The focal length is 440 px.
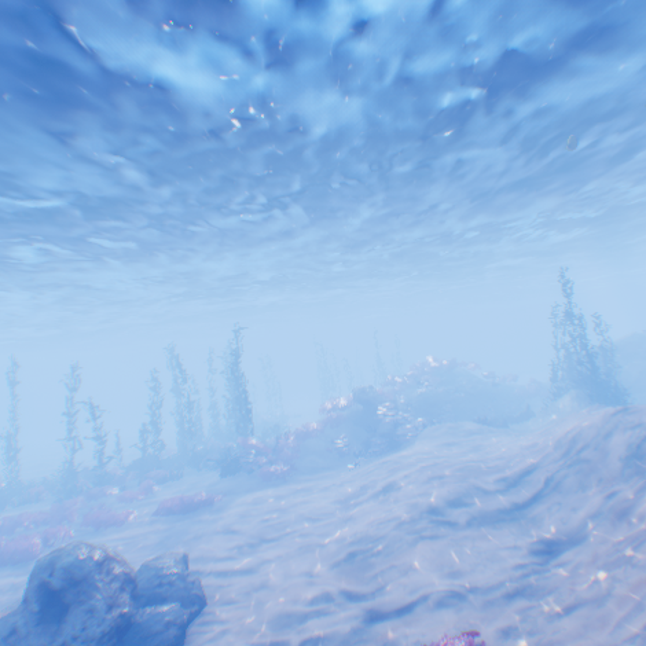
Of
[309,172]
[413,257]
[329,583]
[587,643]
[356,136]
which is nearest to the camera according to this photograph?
[587,643]

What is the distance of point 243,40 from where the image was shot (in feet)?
31.3

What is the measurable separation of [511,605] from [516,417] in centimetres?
2190

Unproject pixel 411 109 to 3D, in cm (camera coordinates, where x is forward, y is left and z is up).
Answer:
(1283, -272, 649)

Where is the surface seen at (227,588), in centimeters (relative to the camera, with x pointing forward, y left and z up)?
(1212, 243, -693)

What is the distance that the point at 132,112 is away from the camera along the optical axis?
38.8 feet

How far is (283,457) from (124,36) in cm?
2001

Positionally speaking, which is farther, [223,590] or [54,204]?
[54,204]

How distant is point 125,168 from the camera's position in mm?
14948

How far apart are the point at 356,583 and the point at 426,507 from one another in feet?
11.7

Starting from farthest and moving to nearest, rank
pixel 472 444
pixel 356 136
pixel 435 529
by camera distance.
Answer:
pixel 472 444
pixel 356 136
pixel 435 529

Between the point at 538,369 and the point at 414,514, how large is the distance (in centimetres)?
6146

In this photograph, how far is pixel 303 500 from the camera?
17820mm

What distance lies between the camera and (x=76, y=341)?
64765 mm

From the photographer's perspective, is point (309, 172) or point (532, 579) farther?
point (309, 172)

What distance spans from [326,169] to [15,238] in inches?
571

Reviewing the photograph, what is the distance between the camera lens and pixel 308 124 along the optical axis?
1319cm

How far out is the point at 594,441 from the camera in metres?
11.9

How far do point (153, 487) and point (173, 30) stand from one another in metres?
21.5

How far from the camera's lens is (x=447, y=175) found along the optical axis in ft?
59.8

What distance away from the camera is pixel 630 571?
7.38m

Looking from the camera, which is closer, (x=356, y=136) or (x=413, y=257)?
(x=356, y=136)

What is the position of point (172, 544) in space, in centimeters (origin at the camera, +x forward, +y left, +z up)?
(1598, 508, -758)
